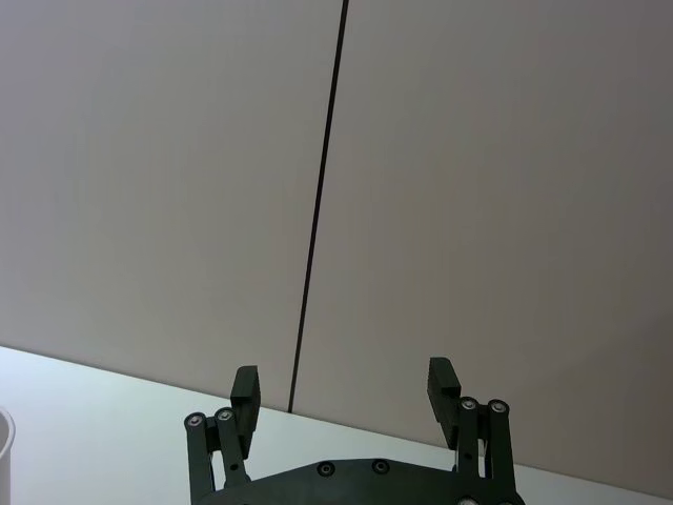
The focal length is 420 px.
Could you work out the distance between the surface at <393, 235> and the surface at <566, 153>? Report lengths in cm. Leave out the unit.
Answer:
14
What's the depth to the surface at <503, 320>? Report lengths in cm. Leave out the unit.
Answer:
36
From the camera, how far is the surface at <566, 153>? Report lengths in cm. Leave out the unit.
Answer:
31
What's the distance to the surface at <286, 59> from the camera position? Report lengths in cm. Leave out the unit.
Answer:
32
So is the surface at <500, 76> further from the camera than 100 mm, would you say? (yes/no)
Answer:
yes
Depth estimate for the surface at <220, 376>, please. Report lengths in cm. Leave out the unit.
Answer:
44
